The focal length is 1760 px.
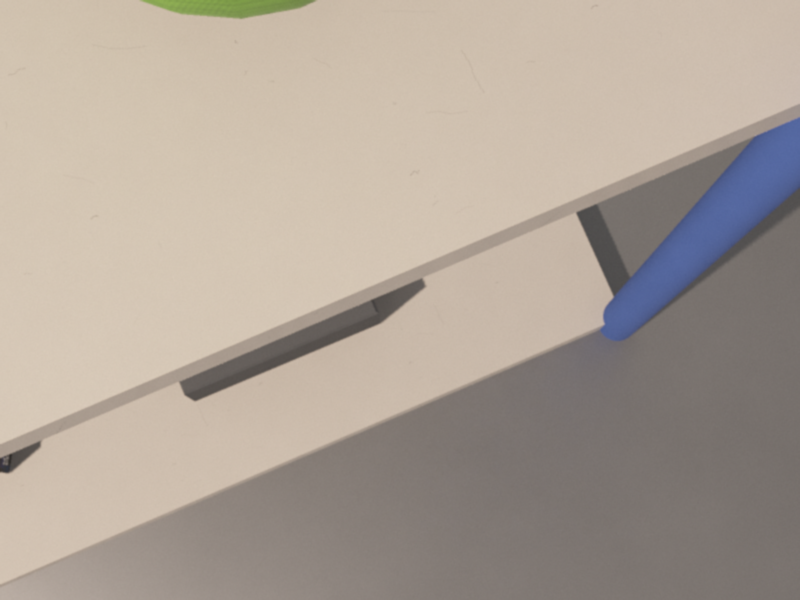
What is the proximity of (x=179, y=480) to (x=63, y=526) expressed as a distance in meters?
0.041

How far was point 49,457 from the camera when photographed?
1.904 feet

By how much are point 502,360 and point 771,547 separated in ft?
0.363

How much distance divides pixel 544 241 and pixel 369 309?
0.231ft

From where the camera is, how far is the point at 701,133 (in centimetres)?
27.5

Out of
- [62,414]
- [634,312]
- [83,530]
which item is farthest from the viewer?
[83,530]

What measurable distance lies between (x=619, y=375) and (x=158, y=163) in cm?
34.5

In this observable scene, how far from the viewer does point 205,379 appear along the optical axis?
0.554 meters

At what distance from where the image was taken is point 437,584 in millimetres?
589

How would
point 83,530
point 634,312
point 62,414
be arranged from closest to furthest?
point 62,414 < point 634,312 < point 83,530

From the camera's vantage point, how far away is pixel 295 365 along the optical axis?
1.916 feet

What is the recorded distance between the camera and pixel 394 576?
590 mm

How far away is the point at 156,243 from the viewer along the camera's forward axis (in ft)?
0.897

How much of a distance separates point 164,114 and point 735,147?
36.7 centimetres

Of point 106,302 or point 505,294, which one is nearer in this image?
point 106,302

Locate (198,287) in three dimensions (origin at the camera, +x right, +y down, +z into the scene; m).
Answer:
(-0.031, -0.002, 0.272)

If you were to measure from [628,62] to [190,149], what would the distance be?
7.0 cm

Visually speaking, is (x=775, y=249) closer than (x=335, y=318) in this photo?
No

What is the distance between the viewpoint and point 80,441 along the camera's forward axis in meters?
0.581

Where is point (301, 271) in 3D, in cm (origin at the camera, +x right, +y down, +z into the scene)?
(-1.5, -0.4, 27.3)

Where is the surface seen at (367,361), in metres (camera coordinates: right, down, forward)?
(-0.011, 0.020, 0.584)

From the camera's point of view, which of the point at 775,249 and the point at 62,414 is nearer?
the point at 62,414

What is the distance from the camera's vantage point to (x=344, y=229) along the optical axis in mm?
273
